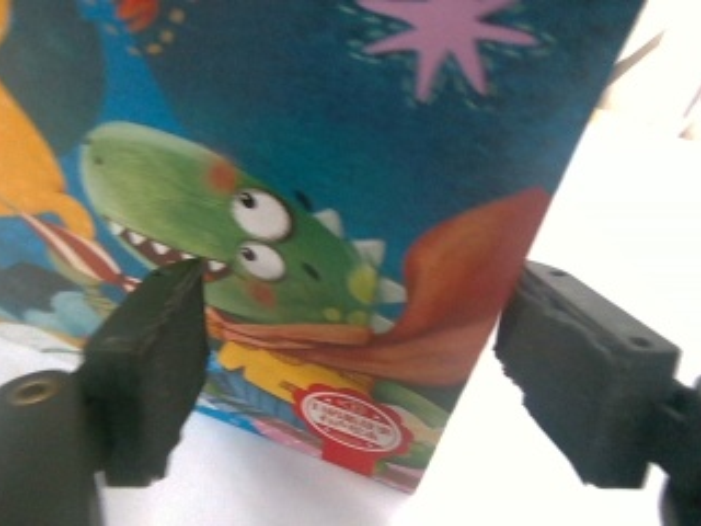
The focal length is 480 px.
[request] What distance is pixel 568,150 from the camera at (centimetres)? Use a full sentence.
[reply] Along the camera's viewing axis, pixel 568,150 is 6.3cm out.
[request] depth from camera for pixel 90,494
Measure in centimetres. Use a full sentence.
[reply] Relative to the camera, pixel 90,494 sits at a depth of 5.3cm.
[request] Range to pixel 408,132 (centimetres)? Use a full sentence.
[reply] The distance from the camera to pixel 408,132 is 6.6cm.
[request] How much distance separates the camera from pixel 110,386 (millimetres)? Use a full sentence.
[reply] The estimated depth of pixel 110,386 from the camera is 66mm.
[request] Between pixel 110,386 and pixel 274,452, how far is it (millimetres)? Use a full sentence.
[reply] Taking depth into account, pixel 274,452 and pixel 110,386 are 112mm apart.
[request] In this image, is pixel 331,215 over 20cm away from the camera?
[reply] no
